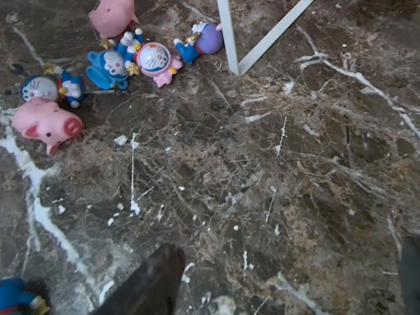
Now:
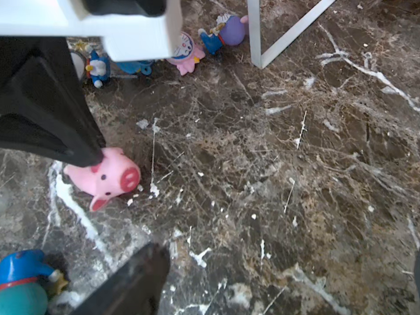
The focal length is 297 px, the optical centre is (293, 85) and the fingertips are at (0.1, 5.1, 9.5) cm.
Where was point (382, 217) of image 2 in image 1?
[363, 219]
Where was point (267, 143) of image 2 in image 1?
[248, 152]
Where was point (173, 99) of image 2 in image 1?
[151, 112]
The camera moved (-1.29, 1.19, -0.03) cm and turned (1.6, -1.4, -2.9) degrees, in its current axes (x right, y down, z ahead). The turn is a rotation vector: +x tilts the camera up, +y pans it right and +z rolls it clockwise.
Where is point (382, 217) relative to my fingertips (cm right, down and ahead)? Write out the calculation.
In image 1: (363, 219)
Lens distortion: small
Without the rotation = (363, 219) rotated by (-1.6, 1.4, 2.9) degrees = (364, 234)
Shift in x = 364 − 382 = -18 px
Pixels from centre = 364 − 293 = 71 px
Depth = (focal length × move right − pixels from centre × move ahead) ÷ shift = (297 × (-1.29) − 71 × (-0.03)) ÷ (-18) = (-383.13 − (-2.13)) ÷ (-18) = -381 ÷ (-18) = 21.2 cm
Right of the camera ≈ 6.4 cm
Down from the camera ≈ 8.8 cm
Offset = (right, down, depth) − fingertips = (6.4, 8.8, 21.2) − (0.1, 5.1, 9.5) = (6.3, 3.7, 11.7) cm
Would the fingertips close on that exact spot? no
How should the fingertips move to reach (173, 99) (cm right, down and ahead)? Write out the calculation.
In image 1: (151, 112)
Lens distortion: small
Without the rotation = (151, 112) rotated by (-1.6, 1.4, 2.9) degrees = (158, 113)
Shift in x = 158 − 173 = -15 px
Pixels from centre = 158 − 293 = -135 px
Depth = (focal length × move right − pixels from centre × move ahead) ÷ shift = (297 × (-1.29) − (-135) × (-0.03)) ÷ (-15) = (-383.13 − 4.05) ÷ (-15) = -387.18 ÷ (-15) = 25.8 cm
Right of the camera = (x − centre x) × depth ÷ focal length = (173 − 293) × 25.8 ÷ 297 = -10.4 cm
Down from the camera = (y − centre y) × depth ÷ focal length = (99 − 85) × 25.8 ÷ 297 = 1.2 cm
Offset = (right, down, depth) − fingertips = (-10.4, 1.2, 25.8) − (0.1, 5.1, 9.5) = (-10.5, -3.9, 16.3) cm
Would the fingertips close on that exact spot? no
